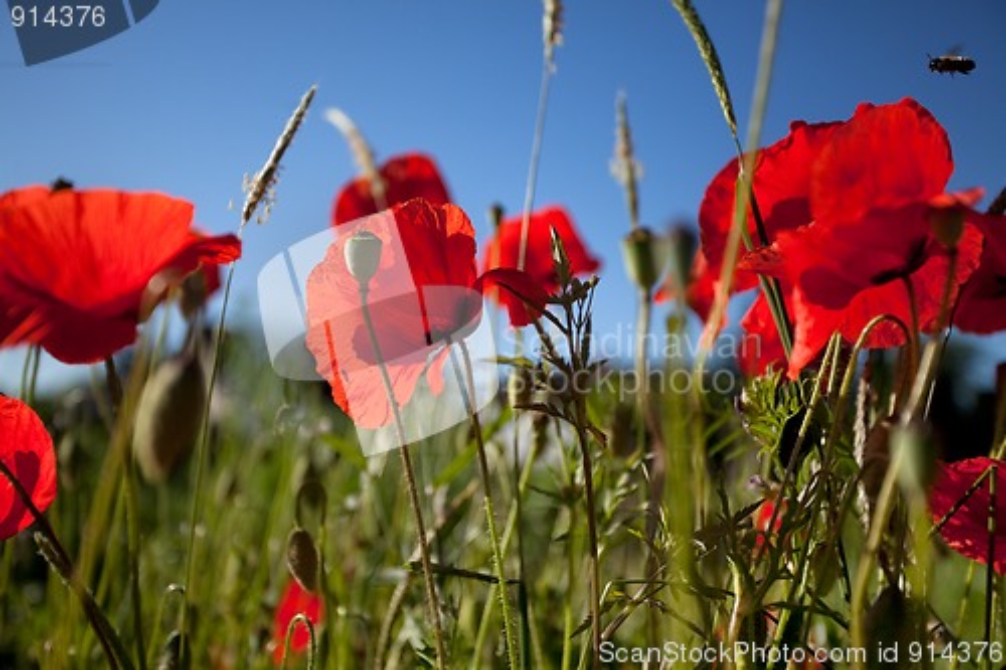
Pixel (x=904, y=188) lies at a distance from the dark red poppy located at (x=852, y=224) of about 2.0 cm.
The depth of the dark red poppy located at (x=852, y=224) is 45.4 cm.
The estimated distance from pixel (x=423, y=320) to pixel (x=443, y=308) is 0.8 cm.
